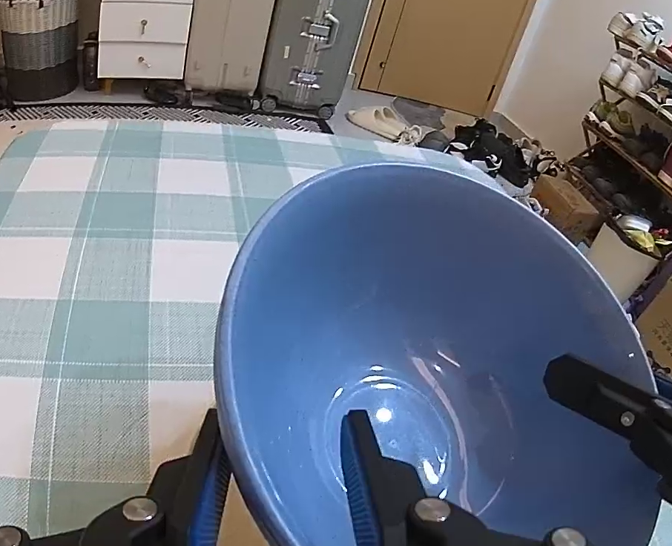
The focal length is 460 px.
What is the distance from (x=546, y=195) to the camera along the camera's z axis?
208.7 cm

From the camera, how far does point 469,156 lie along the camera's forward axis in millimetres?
2341

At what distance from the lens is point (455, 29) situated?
2.802m

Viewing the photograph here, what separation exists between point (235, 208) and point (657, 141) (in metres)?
2.258

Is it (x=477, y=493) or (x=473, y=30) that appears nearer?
(x=477, y=493)

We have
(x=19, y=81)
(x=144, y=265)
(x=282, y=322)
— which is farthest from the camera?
(x=19, y=81)

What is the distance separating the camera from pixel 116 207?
0.510 m

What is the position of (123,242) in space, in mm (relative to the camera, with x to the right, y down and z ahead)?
(-235, -36, 469)

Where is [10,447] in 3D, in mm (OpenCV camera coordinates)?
(-250, 133, 267)

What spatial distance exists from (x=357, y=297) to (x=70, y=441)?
10.16 inches

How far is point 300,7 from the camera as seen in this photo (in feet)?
6.346

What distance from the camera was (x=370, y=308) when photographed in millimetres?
212

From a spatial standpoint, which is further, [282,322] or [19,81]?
[19,81]

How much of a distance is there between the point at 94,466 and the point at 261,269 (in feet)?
0.839

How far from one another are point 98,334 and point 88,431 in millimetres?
100

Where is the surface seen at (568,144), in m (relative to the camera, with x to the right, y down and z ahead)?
(1.570, -0.873, 2.692)

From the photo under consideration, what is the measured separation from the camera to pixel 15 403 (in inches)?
11.59

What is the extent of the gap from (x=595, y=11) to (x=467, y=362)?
10.673 feet

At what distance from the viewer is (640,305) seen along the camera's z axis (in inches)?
64.51

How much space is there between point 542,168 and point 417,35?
4.050 feet

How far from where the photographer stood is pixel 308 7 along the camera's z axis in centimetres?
194.2

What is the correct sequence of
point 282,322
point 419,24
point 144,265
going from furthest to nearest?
point 419,24 → point 144,265 → point 282,322
